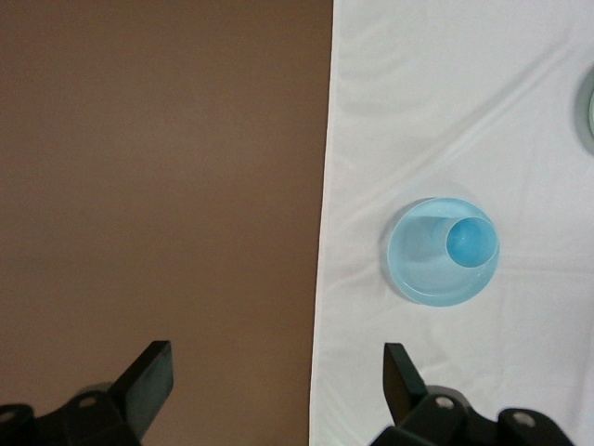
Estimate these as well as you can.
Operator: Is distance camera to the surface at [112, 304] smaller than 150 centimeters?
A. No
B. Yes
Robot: B
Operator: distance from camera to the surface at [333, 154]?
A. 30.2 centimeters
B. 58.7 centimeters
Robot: B
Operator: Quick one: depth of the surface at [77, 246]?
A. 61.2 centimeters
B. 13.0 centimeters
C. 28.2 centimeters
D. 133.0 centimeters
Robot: A
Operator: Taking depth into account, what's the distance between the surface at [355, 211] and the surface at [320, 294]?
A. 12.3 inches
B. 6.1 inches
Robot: B
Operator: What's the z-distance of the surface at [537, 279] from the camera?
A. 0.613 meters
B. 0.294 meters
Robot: A
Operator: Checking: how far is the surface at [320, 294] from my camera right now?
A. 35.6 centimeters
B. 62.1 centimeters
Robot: B
